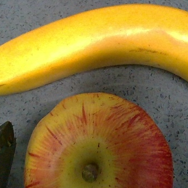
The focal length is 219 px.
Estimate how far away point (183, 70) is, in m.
0.137
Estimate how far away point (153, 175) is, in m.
0.083
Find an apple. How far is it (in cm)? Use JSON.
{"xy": [99, 154], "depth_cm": 8.7}
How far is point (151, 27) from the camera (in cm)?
13.3
